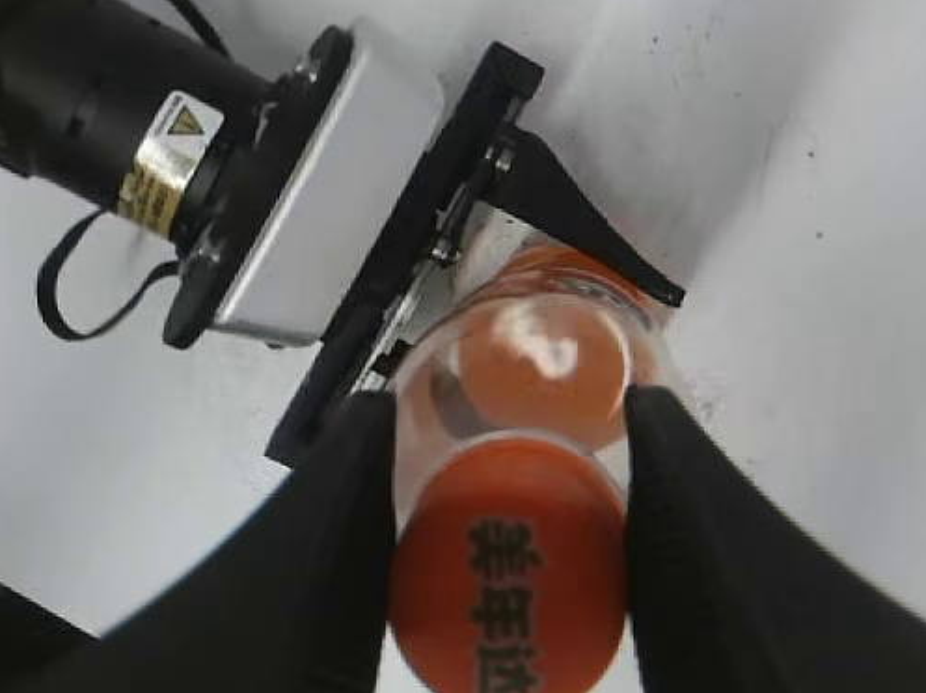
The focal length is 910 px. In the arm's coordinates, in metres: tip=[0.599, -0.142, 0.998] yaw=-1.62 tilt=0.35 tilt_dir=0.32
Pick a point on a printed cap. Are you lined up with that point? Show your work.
Printed cap: at (509, 597)
Spot straight below the gripper: (513, 464)
Offset right in the image ≈ 0.001 m
Offset up in the image ≈ -0.010 m
Image right, in the arm's axes = (cos(yaw), sin(yaw)) = (cos(-1.62), sin(-1.62)) = (-0.049, -0.999)
Image up, in the arm's axes = (-sin(yaw), cos(yaw)) = (0.999, -0.049)
Move = offset right × image right + offset up × image up = 0.001 × (-0.049, -0.999) + (-0.010) × (0.999, -0.049) = (-0.010, -0.001) m
Goal = tip + move = (0.599, -0.142) + (-0.010, -0.001) = (0.589, -0.143) m
Distance to move = √((-0.010)² + (-0.001)²) = 0.010 m
Lined up (within 0.02 m)? 0.010 < 0.02, so yes
